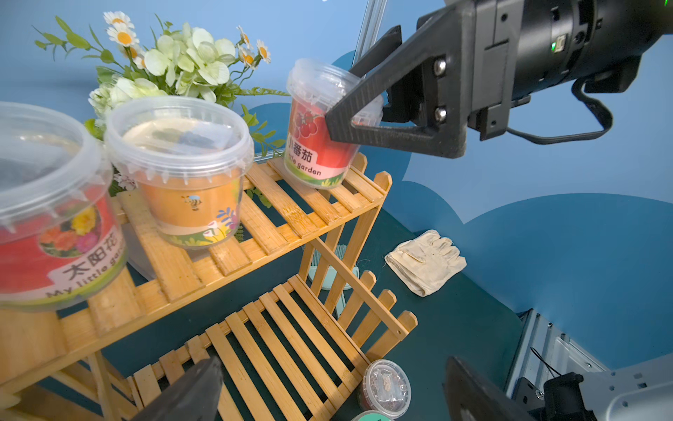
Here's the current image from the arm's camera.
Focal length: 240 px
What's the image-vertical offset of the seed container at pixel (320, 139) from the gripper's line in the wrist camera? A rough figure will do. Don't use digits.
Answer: Up: three inches.
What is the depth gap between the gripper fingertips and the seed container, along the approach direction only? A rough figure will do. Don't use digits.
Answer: Four inches.
